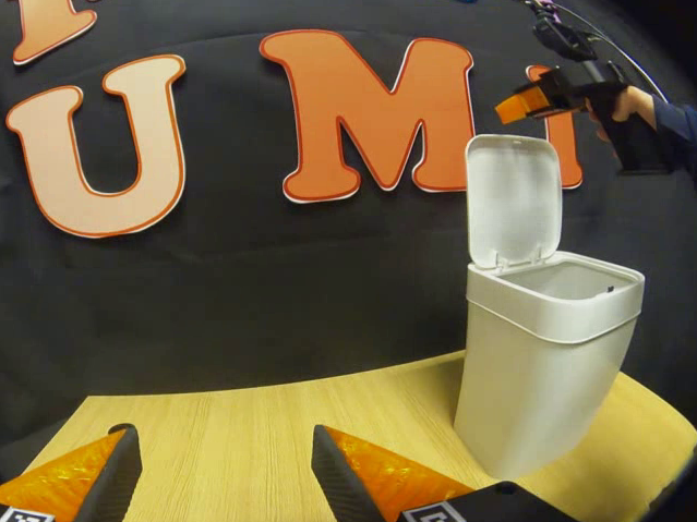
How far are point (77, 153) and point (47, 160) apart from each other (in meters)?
0.056

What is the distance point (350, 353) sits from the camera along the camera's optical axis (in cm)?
62.5

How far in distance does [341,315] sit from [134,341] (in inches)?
14.31

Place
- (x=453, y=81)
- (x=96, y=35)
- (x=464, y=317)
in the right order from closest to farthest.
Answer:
(x=96, y=35), (x=453, y=81), (x=464, y=317)

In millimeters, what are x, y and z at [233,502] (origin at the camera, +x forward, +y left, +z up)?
(329, 113, -352)

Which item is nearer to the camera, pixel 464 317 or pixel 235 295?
pixel 235 295

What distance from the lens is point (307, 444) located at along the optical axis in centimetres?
46.3

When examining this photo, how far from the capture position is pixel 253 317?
54.4 cm

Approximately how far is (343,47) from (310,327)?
0.517 meters

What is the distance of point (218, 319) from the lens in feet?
1.729

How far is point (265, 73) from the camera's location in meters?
0.425

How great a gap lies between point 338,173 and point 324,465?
1.483ft

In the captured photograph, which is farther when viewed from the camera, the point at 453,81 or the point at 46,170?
the point at 453,81

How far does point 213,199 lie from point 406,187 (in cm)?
29.8

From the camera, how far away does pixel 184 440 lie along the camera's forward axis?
1.448 feet

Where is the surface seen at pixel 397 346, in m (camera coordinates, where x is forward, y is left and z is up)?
(0.650, -0.101, -0.178)

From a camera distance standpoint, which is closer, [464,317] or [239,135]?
[239,135]

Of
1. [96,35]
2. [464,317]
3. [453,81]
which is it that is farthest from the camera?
[464,317]

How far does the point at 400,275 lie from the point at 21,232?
25.37 inches

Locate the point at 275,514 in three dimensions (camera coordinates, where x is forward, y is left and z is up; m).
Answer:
(0.318, 0.054, -0.352)

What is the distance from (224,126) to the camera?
43.3 centimetres

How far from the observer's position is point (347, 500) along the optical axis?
0.091 meters

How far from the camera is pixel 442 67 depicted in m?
0.498
